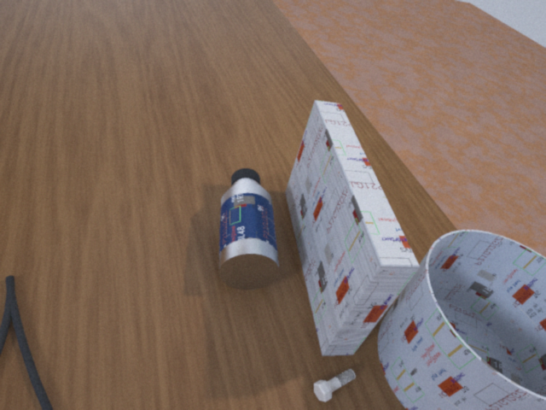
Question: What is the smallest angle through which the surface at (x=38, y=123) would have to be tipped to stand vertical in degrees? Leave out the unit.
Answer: 90

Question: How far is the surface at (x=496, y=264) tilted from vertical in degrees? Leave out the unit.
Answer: 3

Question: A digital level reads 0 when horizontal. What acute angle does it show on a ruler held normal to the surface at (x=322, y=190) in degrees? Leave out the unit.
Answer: 0

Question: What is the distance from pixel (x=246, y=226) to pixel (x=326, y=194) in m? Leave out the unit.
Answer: 0.071

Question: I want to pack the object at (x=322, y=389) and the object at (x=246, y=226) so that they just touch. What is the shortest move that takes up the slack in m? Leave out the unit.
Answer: 0.085

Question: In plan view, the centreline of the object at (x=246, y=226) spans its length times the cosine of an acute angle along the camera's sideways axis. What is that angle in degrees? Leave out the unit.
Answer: 86

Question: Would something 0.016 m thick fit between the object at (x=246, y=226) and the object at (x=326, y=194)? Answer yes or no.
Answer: Yes.

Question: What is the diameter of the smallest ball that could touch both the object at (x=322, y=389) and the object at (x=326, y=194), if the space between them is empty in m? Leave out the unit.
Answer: 0.014

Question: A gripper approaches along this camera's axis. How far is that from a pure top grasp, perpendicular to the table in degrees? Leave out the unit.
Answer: 48

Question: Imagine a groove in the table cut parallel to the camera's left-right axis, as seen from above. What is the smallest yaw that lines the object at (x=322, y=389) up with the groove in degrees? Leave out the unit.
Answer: 31

